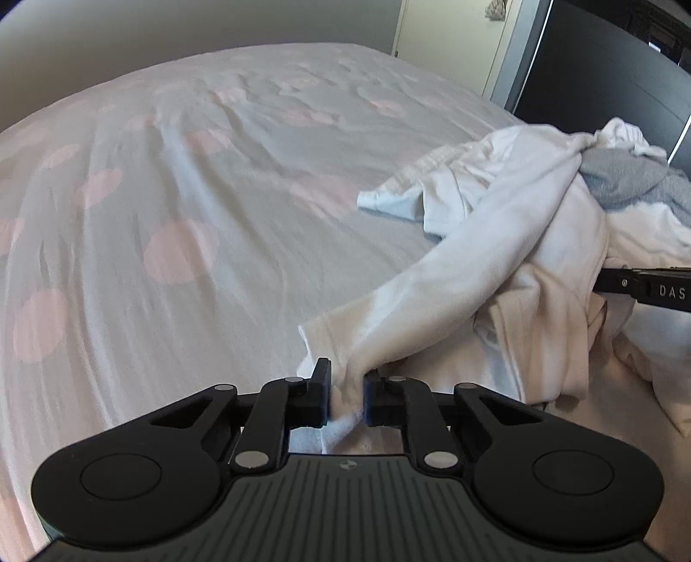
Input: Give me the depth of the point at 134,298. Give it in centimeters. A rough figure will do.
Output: The point at 134,298 sits about 21 centimeters away.
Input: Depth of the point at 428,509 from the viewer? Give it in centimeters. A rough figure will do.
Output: That's 5 centimeters.
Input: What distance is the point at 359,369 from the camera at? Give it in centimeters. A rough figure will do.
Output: 13 centimeters, roughly.
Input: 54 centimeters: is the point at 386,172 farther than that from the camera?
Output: no
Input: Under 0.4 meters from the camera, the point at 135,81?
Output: no
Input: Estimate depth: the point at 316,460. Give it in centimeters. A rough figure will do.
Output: The point at 316,460 sits about 6 centimeters away.
